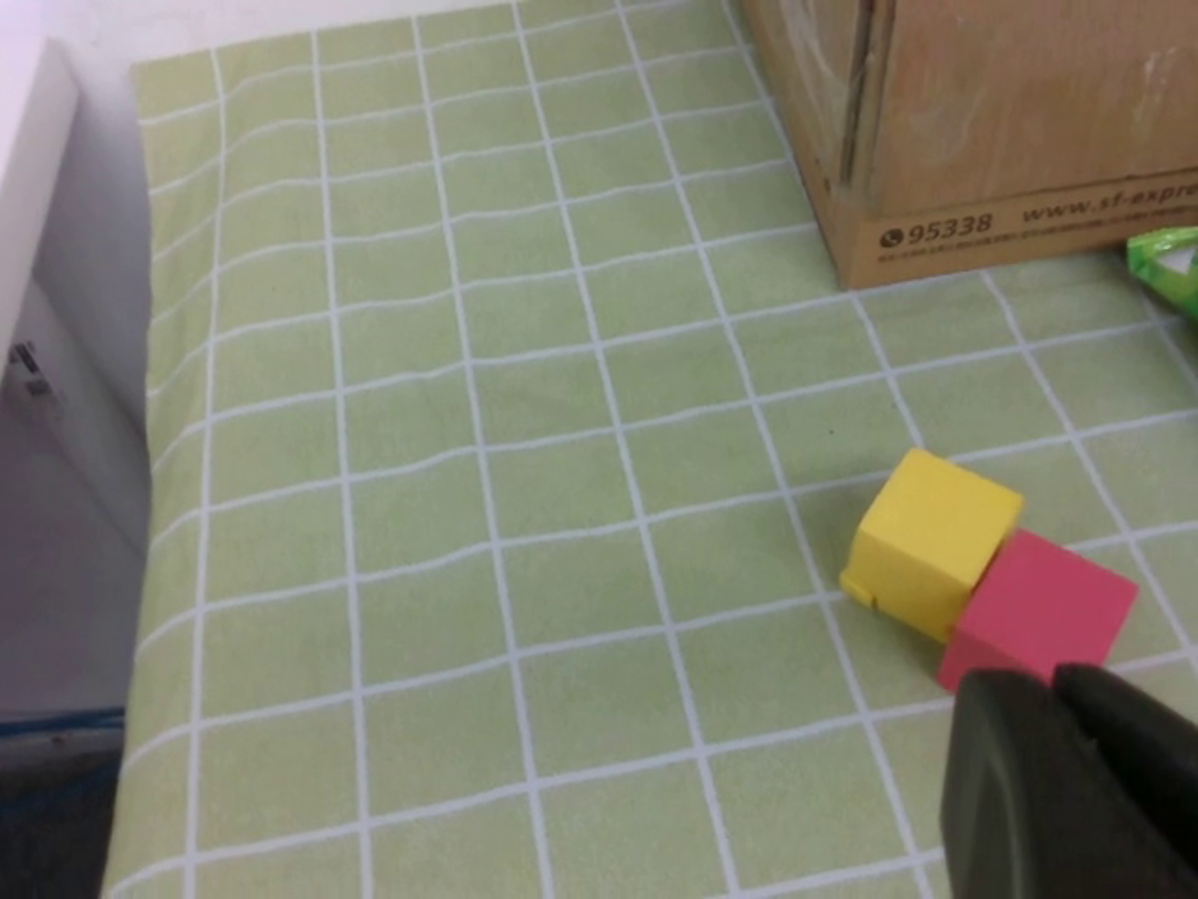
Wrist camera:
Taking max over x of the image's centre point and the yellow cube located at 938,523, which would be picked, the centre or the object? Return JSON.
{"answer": "the object"}
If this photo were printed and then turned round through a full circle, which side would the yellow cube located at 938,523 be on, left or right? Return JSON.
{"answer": "right"}
